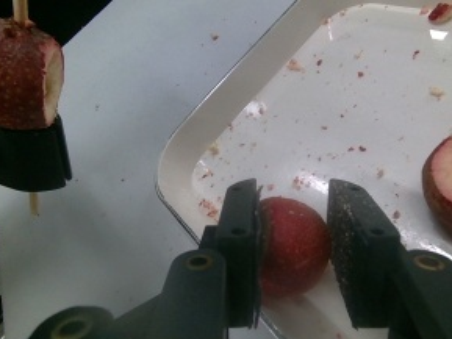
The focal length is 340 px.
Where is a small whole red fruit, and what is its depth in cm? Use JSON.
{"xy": [291, 244], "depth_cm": 8.6}
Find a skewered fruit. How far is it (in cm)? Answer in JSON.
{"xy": [11, 71], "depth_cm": 8.3}
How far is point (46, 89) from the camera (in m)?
0.089
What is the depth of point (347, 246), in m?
0.079
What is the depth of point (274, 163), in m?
0.147
